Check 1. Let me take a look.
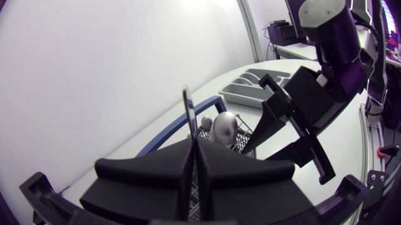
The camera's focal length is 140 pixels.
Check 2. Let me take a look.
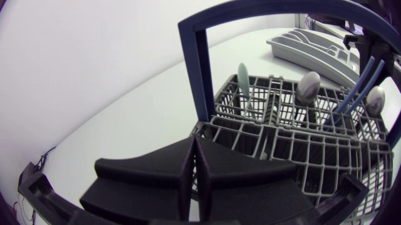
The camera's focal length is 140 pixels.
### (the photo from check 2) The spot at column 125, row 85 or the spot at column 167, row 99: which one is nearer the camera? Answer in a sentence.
Comparing how far the spot at column 125, row 85 and the spot at column 167, row 99 are from the camera, the nearer is the spot at column 167, row 99.

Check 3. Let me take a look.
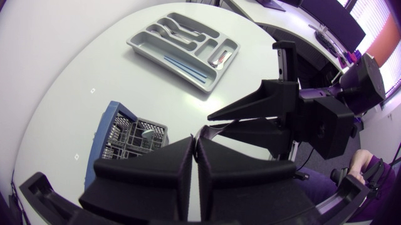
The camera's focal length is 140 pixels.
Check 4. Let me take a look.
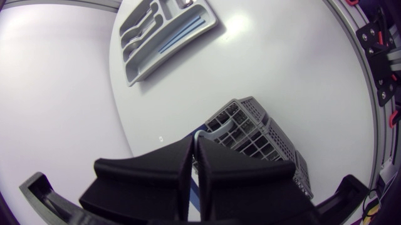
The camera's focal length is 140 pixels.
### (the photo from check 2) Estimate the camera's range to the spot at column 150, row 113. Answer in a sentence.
In camera coordinates, the spot at column 150, row 113 has a depth of 358 mm.

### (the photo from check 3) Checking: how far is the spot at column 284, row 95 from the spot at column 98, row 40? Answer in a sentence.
distance from the spot at column 284, row 95 to the spot at column 98, row 40 is roughly 738 mm

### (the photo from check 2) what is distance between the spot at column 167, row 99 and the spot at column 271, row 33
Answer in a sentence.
The spot at column 167, row 99 and the spot at column 271, row 33 sit about 628 mm from each other.

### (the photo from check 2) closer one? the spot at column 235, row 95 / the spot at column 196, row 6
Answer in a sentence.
Weighing the spot at column 235, row 95 against the spot at column 196, row 6 for camera distance, the nearer is the spot at column 235, row 95.

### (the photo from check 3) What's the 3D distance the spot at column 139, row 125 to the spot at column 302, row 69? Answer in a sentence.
The spot at column 139, row 125 and the spot at column 302, row 69 sit about 2248 mm from each other.

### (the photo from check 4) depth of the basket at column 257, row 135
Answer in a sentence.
The camera sees the basket at column 257, row 135 at a depth of 179 mm.

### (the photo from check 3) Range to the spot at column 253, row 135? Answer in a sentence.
The spot at column 253, row 135 sits 128 mm from the camera.

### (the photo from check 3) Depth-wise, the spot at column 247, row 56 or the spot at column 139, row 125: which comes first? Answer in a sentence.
The nearer to the camera, of the spot at column 247, row 56 and the spot at column 139, row 125, is the spot at column 139, row 125.

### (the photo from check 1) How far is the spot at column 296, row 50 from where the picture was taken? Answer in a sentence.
The distance from the camera to the spot at column 296, row 50 is 920 mm.

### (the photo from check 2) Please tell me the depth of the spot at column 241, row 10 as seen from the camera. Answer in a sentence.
The distance between the camera and the spot at column 241, row 10 comes out to 75 mm.

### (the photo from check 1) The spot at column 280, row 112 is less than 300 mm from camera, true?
Yep.

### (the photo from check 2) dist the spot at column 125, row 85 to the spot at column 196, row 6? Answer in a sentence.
Between the spot at column 125, row 85 and the spot at column 196, row 6, the distance is 431 mm.

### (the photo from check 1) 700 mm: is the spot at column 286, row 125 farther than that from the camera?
Nope.

